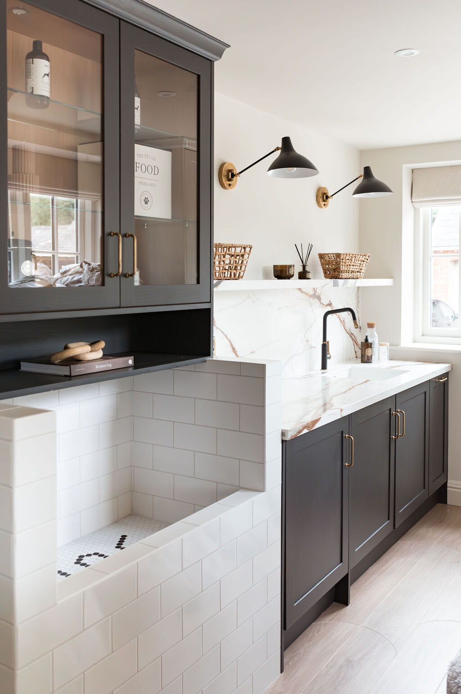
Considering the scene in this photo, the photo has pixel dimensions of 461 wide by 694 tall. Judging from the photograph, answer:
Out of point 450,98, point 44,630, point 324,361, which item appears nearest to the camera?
point 44,630

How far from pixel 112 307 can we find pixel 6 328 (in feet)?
1.04

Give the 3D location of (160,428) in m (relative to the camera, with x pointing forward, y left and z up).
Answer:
(2.23, 0.26, -0.30)

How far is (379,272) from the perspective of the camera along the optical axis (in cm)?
421

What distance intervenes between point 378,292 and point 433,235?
56cm

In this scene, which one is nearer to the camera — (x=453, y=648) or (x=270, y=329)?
(x=453, y=648)

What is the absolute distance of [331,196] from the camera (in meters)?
3.68

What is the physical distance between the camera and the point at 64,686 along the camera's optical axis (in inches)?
52.9

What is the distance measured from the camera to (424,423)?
11.7 feet

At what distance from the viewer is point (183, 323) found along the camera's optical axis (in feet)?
6.97

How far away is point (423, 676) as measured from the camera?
2.24 m

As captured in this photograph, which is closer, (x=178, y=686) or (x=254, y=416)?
(x=178, y=686)

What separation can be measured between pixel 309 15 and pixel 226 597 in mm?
1903

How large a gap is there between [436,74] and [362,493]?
6.17 feet

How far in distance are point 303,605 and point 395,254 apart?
100 inches

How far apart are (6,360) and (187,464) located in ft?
2.53

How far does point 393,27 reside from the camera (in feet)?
6.96

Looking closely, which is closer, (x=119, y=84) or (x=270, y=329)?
(x=119, y=84)

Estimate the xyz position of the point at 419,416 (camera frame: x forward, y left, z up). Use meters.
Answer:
(3.47, -1.08, -0.40)

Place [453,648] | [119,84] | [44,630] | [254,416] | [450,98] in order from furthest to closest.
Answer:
[450,98], [453,648], [254,416], [119,84], [44,630]

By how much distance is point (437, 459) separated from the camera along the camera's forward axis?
3.80 meters

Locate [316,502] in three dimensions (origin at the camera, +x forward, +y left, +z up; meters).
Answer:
(2.41, -0.34, -0.62)

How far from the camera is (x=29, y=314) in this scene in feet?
4.60
